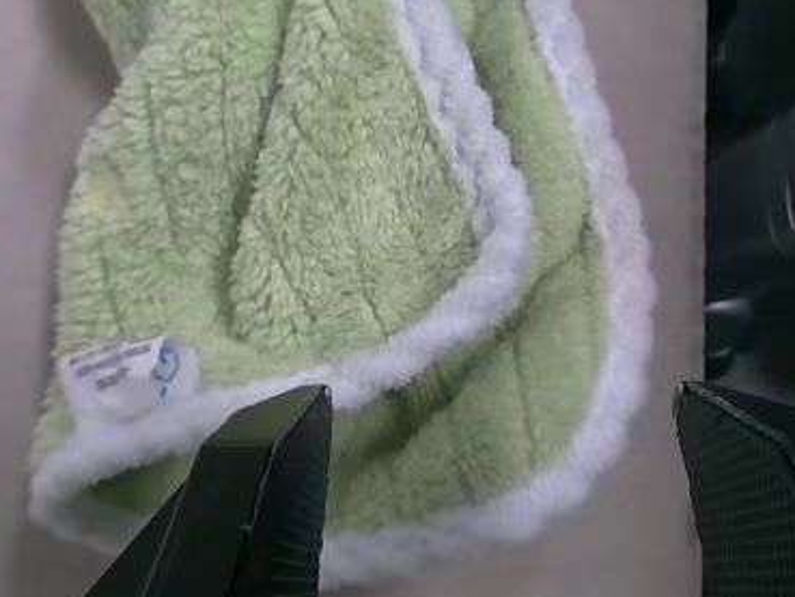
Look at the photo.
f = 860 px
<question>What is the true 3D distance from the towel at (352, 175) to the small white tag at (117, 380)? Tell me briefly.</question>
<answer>Just about 0.050 m.</answer>
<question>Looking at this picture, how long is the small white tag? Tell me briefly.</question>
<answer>0.021 m or so.</answer>
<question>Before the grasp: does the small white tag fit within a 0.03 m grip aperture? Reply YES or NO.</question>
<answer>YES</answer>
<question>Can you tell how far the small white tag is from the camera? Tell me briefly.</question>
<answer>The camera is 0.130 m from the small white tag.</answer>
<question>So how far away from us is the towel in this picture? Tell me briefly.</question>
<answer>About 0.141 m.</answer>
